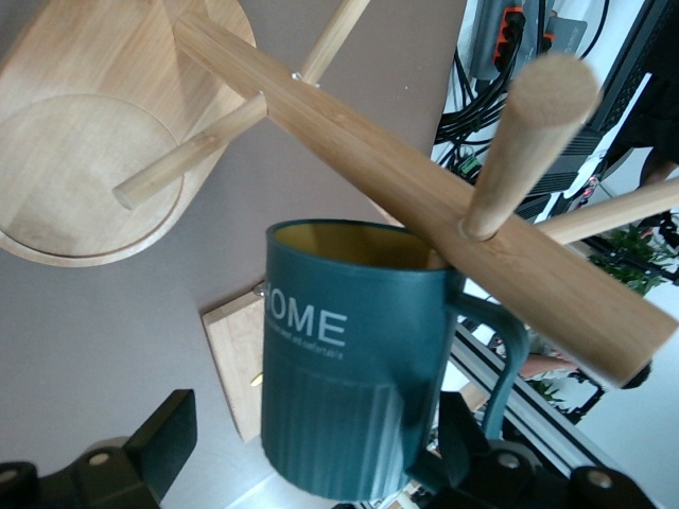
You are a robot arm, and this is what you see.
- What depth does the camera see the cup near 350,371 at (centimetres)?
= 14.2
- Estimate the distance between the camera and point 114,88. Give it in centimetres.
= 24.8
- Depth estimate for point 3,380, please. Give it in centimetres.
= 32.9
- How much farther off is point 229,325 than point 292,125 (centimetres)?
= 26.6
- Is the separation between point 582,313 and the camera under 20 cm? (yes/no)
= yes
